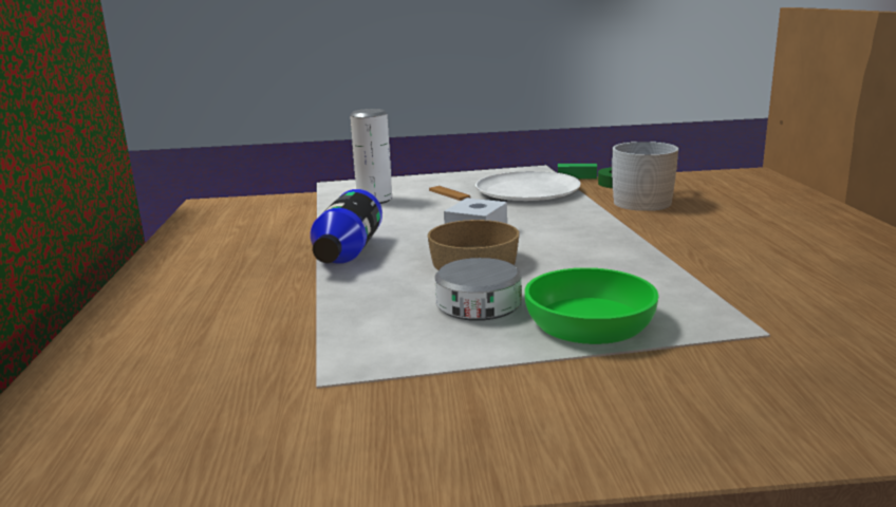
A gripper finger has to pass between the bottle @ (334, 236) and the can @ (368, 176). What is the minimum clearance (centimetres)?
14.3
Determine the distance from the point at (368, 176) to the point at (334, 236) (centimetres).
27.6
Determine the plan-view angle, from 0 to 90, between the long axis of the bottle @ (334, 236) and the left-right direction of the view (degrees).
82
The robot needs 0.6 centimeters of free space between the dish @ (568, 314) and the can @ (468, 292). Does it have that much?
Yes.
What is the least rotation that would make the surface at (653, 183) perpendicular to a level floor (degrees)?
3
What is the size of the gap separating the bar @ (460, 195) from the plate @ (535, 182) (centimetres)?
1.5
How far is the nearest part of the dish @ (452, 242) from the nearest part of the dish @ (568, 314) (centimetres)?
8.4
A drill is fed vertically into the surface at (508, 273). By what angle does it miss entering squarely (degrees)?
1
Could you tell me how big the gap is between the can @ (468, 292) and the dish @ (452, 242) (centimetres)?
2.7
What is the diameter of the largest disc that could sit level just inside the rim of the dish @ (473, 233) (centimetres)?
9.9
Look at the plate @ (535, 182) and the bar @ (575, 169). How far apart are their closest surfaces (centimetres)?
0.9
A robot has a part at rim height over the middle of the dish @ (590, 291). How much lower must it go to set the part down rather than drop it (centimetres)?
2.7
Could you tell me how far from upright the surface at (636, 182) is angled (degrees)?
3
